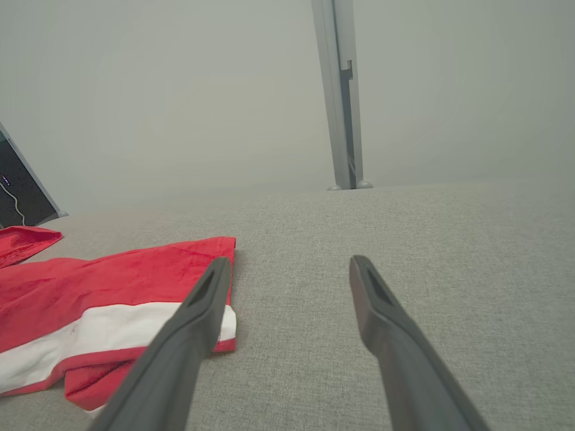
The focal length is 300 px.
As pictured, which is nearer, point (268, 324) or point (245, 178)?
point (268, 324)

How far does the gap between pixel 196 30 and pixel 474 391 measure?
0.711 m

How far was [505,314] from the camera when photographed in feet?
0.667

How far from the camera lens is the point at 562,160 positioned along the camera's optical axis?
0.591 meters

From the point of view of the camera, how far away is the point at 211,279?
3.61 inches

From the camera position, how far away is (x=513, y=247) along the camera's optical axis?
0.850 ft

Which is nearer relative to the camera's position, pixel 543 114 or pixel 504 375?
pixel 504 375

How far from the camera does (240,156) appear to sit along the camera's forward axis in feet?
2.436

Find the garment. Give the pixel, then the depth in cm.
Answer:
(53, 293), 23.5 cm

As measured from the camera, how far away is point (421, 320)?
210 millimetres

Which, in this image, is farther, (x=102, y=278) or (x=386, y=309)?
(x=102, y=278)

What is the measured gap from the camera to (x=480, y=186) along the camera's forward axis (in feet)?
1.197

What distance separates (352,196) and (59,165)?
37.52 inches

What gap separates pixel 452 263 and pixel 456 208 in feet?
0.331

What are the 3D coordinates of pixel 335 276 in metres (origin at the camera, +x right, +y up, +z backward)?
(0.041, -0.054, -0.261)

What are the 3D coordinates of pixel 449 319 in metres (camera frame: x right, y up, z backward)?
(0.113, -0.074, -0.208)

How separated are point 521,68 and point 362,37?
11.57 inches

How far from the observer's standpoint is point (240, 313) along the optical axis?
24.6cm
